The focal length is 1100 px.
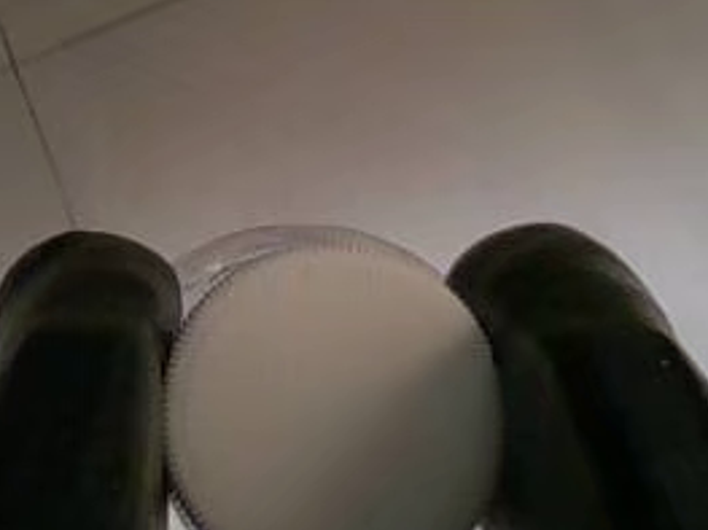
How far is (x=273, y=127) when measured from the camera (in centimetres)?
63.3

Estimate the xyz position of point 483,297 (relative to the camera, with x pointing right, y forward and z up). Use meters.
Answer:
(0.010, 0.091, -0.003)

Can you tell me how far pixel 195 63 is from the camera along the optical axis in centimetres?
63.0

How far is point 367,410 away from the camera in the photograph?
0.09 m

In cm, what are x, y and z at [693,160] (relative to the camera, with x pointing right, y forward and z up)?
(18.9, 63.0, 6.0)

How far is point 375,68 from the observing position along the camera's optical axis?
0.63m

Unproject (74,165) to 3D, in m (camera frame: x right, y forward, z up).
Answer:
(-0.170, 0.640, 0.061)

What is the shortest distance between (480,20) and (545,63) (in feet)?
0.14

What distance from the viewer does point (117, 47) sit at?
630 mm

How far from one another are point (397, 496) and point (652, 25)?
581 mm

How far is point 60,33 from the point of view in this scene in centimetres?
63.1

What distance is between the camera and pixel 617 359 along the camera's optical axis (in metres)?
0.08

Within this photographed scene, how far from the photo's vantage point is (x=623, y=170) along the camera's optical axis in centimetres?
63.1

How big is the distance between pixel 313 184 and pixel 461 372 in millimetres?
554

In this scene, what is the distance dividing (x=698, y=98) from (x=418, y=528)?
584mm

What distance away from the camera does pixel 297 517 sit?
0.08m

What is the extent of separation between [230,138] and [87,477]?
1.896 ft
